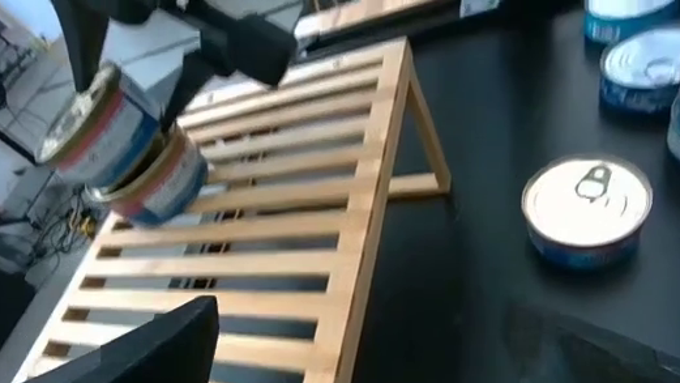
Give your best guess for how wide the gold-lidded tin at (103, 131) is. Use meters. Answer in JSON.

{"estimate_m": 0.078}

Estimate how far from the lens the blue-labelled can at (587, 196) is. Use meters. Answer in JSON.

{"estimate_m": 0.326}

